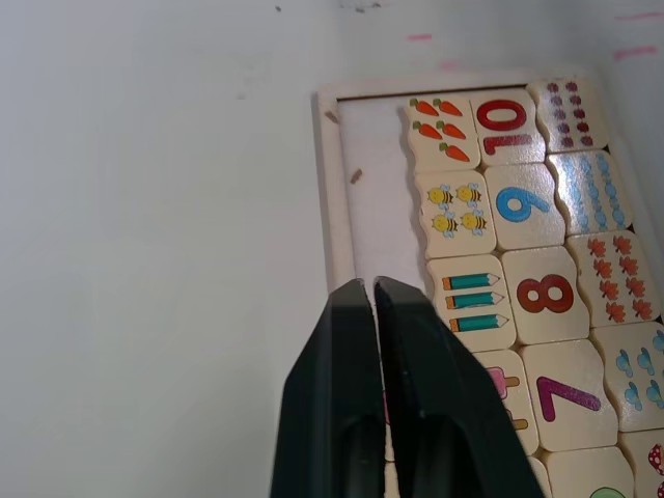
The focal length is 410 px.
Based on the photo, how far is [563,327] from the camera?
0.488 ft

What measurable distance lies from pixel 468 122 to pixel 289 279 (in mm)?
101

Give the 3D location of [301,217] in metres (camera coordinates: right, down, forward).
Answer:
(-0.012, -0.012, 0.166)

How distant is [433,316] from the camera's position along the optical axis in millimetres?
78

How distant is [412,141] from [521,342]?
90 millimetres

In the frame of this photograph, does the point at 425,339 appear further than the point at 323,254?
No

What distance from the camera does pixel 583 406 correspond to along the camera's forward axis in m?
0.14

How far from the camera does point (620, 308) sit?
15.1 cm

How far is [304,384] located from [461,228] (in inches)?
4.50

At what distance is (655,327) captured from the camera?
0.15 m

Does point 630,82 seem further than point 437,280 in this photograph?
Yes

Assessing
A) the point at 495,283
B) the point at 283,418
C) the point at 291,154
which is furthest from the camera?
the point at 291,154

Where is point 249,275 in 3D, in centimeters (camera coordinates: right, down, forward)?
(-3.2, 1.1, 15.9)

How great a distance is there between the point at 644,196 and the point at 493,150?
66 millimetres

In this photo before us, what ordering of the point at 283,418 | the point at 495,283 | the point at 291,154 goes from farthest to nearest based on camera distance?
the point at 291,154 > the point at 495,283 > the point at 283,418

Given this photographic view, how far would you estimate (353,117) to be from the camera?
0.18 metres

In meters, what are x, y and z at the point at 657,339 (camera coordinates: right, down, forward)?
(0.120, 0.034, 0.148)

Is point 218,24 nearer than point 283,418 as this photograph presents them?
No

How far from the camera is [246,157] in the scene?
0.17 m

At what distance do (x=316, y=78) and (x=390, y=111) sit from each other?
3.7 centimetres

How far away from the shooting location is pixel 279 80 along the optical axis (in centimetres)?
18.5

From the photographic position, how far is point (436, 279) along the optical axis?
0.15m
